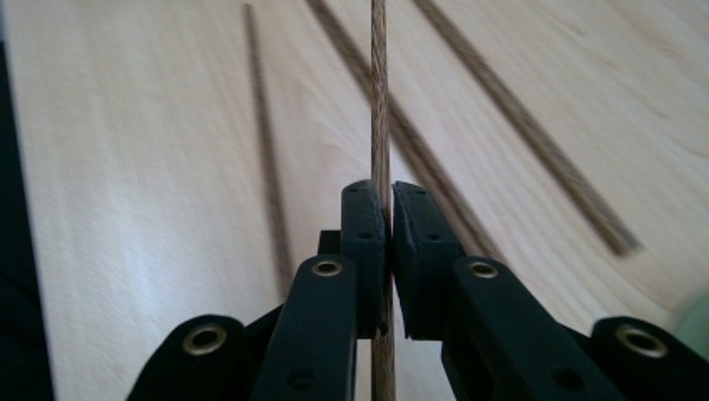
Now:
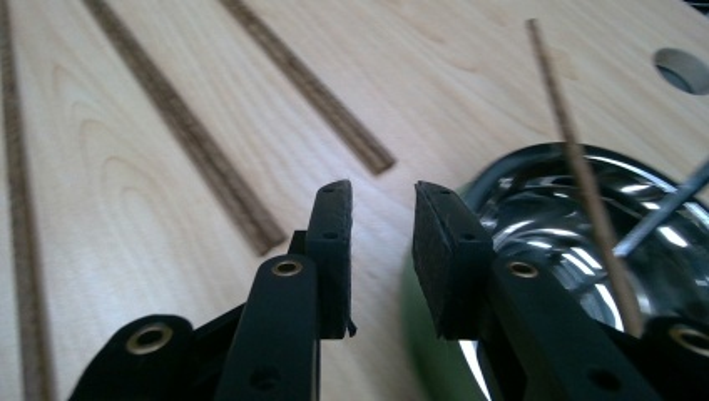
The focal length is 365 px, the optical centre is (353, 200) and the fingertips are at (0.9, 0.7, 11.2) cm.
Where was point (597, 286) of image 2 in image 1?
out of view
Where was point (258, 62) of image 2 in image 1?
[487, 111]
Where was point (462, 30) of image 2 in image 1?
[685, 108]
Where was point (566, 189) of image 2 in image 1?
out of view
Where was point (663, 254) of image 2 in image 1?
out of view
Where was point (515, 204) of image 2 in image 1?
out of view
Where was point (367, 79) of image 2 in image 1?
[594, 147]
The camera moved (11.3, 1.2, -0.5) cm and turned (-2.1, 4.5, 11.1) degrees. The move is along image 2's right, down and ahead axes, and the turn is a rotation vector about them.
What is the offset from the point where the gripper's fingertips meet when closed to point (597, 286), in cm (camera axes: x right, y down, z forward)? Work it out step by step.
Match in image 1: out of view, so can't triangulate
Depth ≈ 17.2 cm
Right of the camera = (x - centre x) · depth / focal length = (597 - 353) · 17.2 / 365 = 11.5 cm
Down from the camera = (y - centre y) · depth / focal length = (286 - 200) · 17.2 / 365 = 4.1 cm
Offset = (right, down, depth) - fingertips = (11.5, 4.1, 17.2) - (0.9, 0.7, 11.2) = (10.6, 3.4, 6.0) cm
Between the fingers? no
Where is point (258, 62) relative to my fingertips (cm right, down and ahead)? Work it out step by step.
Match in image 1: (487, 111)
Lens distortion: small
Without the rotation = (487, 111) rotated by (2.1, -4.5, -11.1) degrees = (436, 78)
Disparity in x = 436 - 258 = 178 px
Pixels from centre = 436 - 353 = 83 px
Depth = (focal length · move right - pixels from centre · move ahead) / disparity = (365 · 11.3 - 83 · (-0.5)) / 178 = (4124.5 - (-41.5)) / 178 = 4166 / 178 = 23.4 cm
Right of the camera = (x - centre x) · depth / focal length = (258 - 353) · 23.4 / 365 = -6.1 cm
Down from the camera = (y - centre y) · depth / focal length = (62 - 200) · 23.4 / 365 = -8.8 cm
Offset = (right, down, depth) - fingertips = (-6.1, -8.8, 23.4) - (0.9, 0.7, 11.2) = (-7.0, -9.5, 12.2) cm
Between the fingers? no
